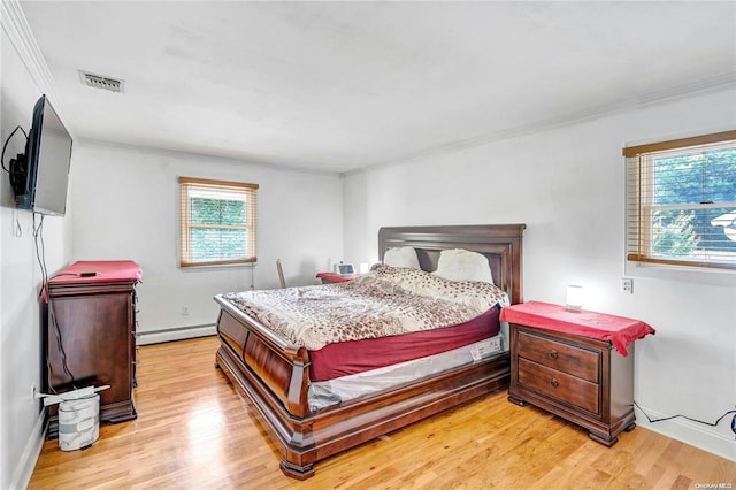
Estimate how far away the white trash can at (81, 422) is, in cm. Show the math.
Edges: (79, 397), (79, 450)
Physical size ≈ 34.2 cm
Apparent size = 450 − 397 = 53 px
Focal length ≈ 360 px
Distance = focal length × physical size / apparent size = 360 × 34.2 / 53 = 232.3 cm
